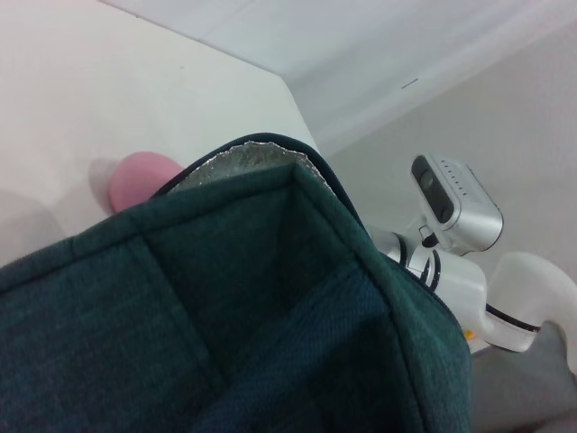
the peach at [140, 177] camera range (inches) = 16.3
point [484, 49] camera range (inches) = 49.3
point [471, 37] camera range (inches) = 43.6
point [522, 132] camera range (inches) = 59.1
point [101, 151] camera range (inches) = 16.5
